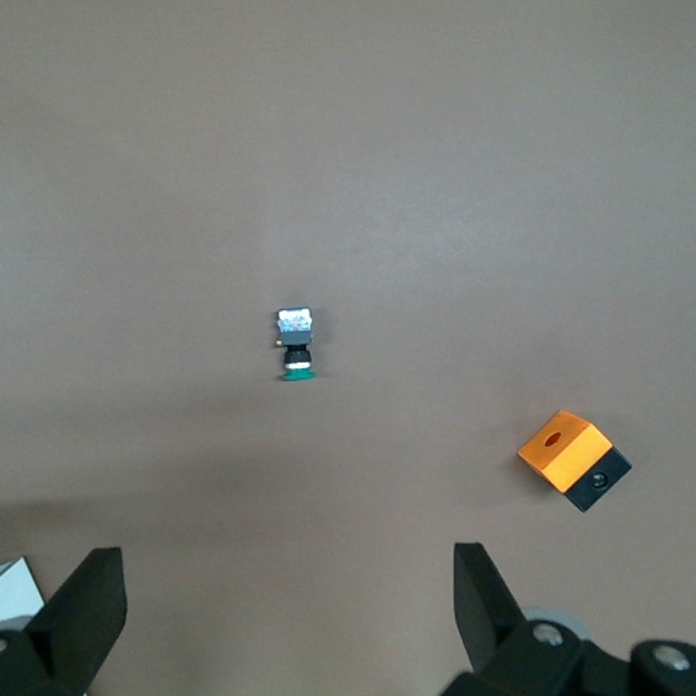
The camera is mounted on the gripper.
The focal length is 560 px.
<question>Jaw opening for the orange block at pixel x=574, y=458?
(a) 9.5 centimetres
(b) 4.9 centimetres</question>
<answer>a</answer>
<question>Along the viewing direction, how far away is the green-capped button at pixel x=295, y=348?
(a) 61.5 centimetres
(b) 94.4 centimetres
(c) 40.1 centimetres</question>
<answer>a</answer>
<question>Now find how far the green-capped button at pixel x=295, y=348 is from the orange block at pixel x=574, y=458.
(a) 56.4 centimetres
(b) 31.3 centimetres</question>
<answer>b</answer>
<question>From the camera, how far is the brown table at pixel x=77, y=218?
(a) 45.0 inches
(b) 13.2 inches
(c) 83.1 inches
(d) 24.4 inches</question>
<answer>d</answer>
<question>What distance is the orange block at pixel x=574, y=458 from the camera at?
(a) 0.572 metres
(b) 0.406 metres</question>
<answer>a</answer>
